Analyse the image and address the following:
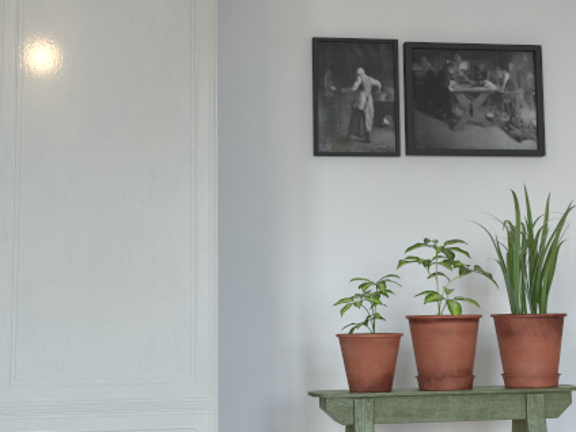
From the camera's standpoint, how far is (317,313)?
3388mm

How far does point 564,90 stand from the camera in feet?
11.6

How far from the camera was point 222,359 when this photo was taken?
3.34 metres

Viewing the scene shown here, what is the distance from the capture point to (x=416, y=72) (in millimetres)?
3469

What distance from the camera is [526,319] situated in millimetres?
2919

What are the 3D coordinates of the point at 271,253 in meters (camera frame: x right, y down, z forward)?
(-0.05, 0.10, 3.38)

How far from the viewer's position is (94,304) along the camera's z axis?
2568 mm

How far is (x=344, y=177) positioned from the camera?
343cm

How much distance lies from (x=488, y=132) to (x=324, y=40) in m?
0.55

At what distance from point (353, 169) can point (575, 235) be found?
2.25 feet

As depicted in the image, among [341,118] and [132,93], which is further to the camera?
[341,118]

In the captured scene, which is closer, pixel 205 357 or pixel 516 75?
pixel 205 357

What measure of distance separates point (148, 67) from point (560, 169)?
1.44 m

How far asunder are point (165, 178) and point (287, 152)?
2.77 ft

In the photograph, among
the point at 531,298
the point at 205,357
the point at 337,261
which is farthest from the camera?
the point at 337,261

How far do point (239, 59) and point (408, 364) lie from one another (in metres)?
0.99

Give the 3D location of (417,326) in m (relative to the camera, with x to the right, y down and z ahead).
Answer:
(0.31, 0.27, 2.92)

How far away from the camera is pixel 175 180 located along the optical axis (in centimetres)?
261

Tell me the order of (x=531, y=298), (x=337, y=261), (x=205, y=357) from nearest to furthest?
(x=205, y=357) < (x=531, y=298) < (x=337, y=261)

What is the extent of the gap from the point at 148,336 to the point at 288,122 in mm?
1027

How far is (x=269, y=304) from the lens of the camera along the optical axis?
337cm

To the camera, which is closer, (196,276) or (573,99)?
(196,276)

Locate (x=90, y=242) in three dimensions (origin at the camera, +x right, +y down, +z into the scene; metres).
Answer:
(-0.42, 0.05, 2.58)
